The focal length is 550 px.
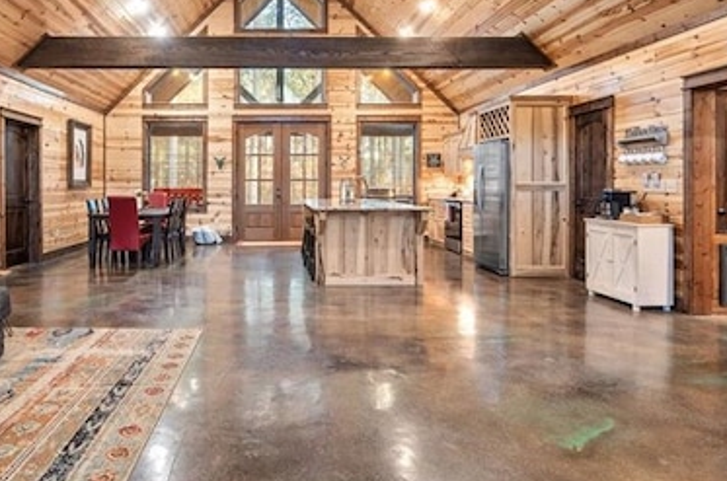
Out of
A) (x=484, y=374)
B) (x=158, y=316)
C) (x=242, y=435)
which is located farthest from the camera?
(x=158, y=316)

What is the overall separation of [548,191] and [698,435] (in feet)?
15.5

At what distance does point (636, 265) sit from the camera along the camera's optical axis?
5.47 m

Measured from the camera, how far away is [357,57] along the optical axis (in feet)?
22.9

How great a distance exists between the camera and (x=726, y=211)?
5544 mm

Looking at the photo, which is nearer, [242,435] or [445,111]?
[242,435]

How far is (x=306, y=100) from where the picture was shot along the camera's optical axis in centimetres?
1032

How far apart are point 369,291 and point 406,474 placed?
3743 mm

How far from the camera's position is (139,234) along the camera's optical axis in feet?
23.2

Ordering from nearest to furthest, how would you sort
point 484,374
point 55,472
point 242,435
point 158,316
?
1. point 55,472
2. point 242,435
3. point 484,374
4. point 158,316

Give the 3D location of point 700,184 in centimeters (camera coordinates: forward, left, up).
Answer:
(535, -289, 53)

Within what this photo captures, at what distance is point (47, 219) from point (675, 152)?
782 cm

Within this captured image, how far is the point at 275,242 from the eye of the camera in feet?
34.3

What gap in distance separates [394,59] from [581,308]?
145 inches

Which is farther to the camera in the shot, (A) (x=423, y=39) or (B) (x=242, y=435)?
(A) (x=423, y=39)

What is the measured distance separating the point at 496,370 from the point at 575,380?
43 centimetres

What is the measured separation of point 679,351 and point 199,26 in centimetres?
889

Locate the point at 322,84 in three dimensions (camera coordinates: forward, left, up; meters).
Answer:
(10.29, 0.83, 3.00)

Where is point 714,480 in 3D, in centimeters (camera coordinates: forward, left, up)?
(246, -132, -92)

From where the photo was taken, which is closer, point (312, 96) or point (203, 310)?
point (203, 310)

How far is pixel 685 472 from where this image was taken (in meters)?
2.51

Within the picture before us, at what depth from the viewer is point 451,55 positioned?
699 centimetres

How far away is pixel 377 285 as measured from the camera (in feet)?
20.8
